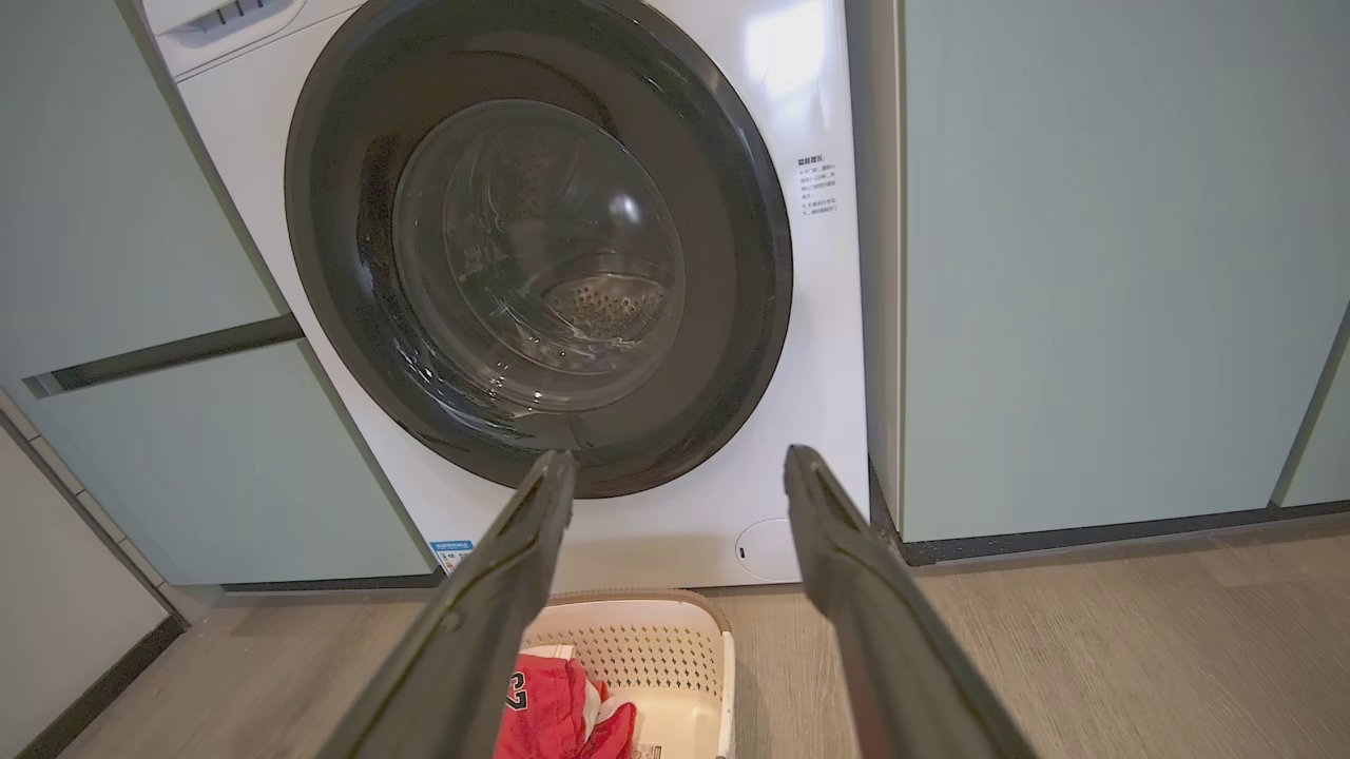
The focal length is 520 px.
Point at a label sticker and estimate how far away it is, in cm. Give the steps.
Location: (817, 182)
Edges: (815, 155), (819, 213)
Apparent size = √((819 − 815)² + (213 − 155)²) = 58 px
True size ≈ 4.7 cm
Depth = focal length × true size ÷ apparent size = 520 × 4.7 ÷ 58 = 42.1 cm
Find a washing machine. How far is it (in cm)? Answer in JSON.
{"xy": [536, 177], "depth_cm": 47.3}
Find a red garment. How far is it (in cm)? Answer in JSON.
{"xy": [541, 734], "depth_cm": 45.7}
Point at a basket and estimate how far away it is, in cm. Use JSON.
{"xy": [649, 636], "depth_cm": 55.7}
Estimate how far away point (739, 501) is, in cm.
61.6
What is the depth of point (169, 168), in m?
0.493
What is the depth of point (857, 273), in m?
0.468
